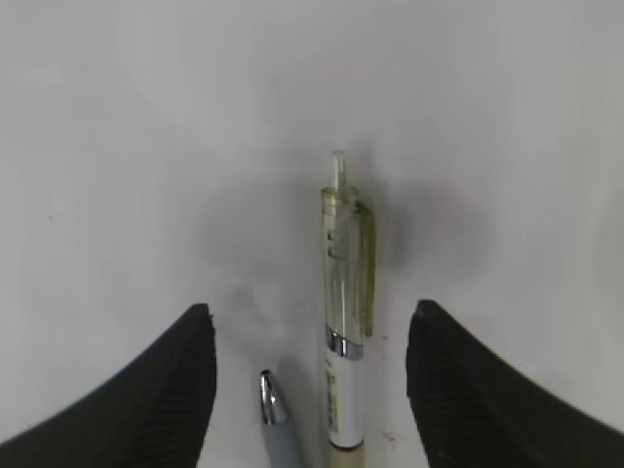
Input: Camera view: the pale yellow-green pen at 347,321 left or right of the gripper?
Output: The pale yellow-green pen at 347,321? right.
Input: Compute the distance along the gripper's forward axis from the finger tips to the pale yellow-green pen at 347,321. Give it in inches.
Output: Close to 0.7 in.
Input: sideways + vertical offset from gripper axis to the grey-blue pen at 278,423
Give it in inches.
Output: Go 0.4 in left and 2.0 in down.
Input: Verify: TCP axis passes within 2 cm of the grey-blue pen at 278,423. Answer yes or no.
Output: No
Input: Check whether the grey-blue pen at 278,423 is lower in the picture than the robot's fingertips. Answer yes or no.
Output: Yes.
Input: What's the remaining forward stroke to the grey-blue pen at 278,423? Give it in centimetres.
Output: Estimated 1.4 cm.
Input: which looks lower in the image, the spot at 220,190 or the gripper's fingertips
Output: In the image, the gripper's fingertips appear lower than the spot at 220,190.
